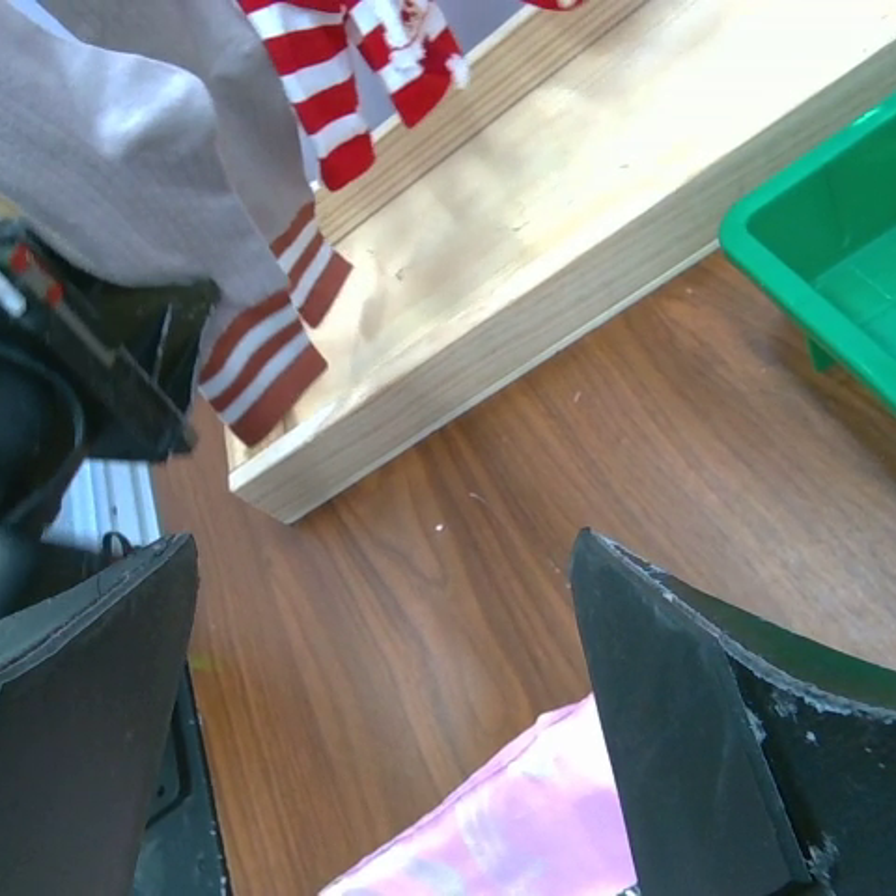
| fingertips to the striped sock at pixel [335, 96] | 316 millimetres |
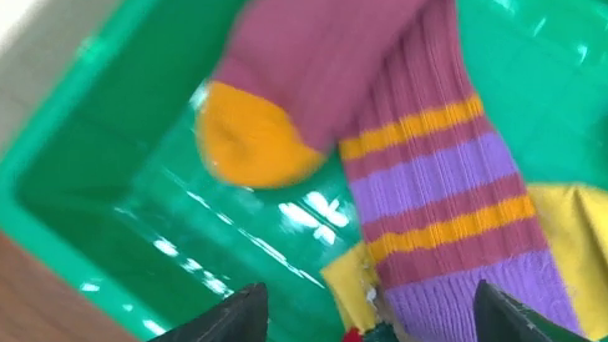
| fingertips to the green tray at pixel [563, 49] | 159 millimetres |
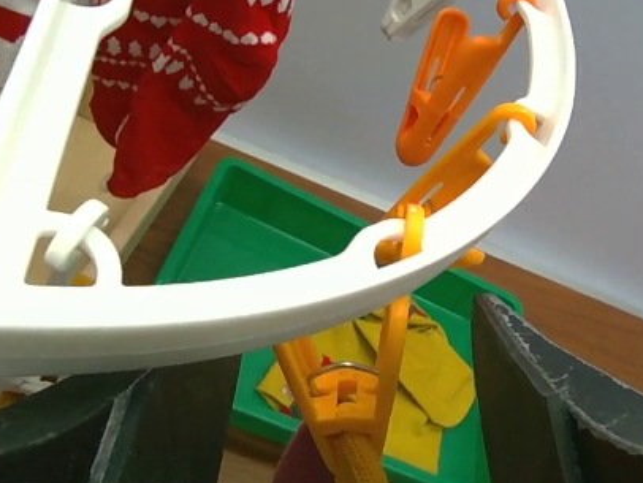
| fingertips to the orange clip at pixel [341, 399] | 22 millimetres |
